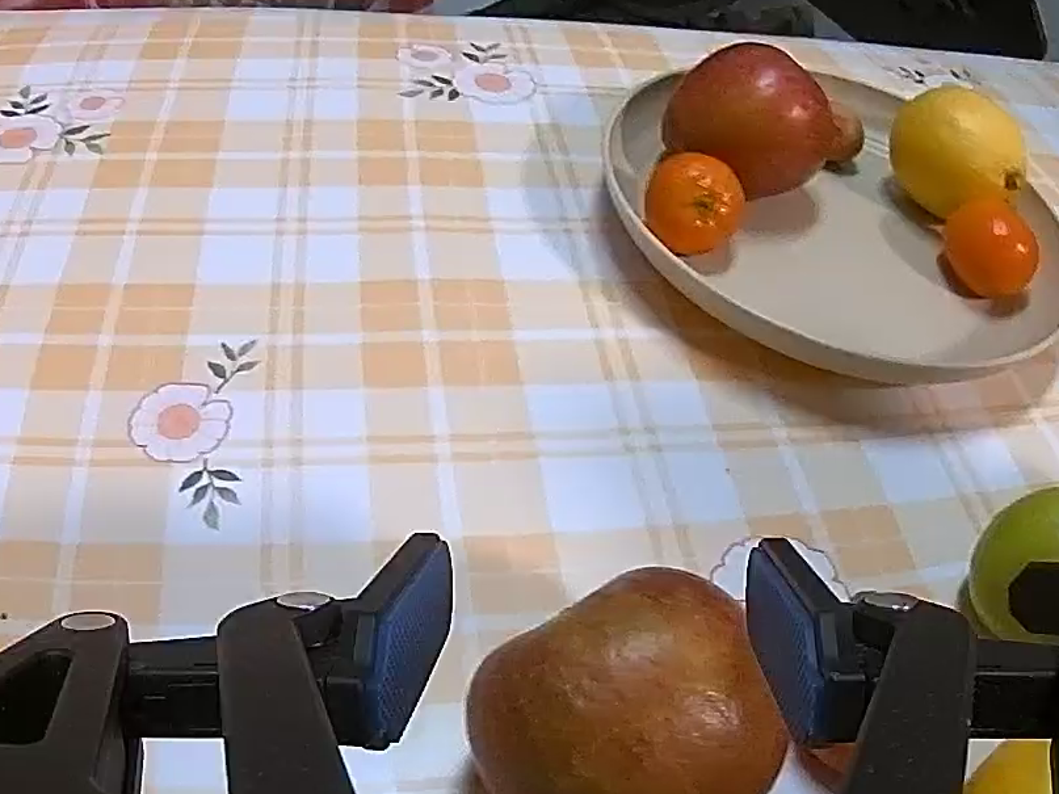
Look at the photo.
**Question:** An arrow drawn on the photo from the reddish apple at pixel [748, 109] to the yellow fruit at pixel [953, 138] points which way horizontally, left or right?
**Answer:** right

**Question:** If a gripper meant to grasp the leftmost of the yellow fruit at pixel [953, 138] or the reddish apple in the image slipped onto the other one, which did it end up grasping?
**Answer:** the yellow fruit

